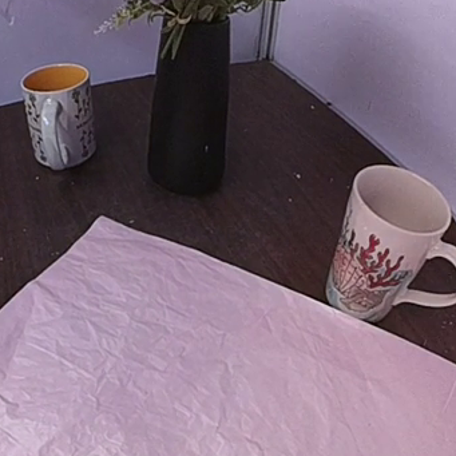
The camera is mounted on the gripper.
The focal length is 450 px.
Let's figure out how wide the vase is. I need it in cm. 8.4 cm
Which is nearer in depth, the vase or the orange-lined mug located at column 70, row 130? the vase
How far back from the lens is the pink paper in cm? 37.2 cm
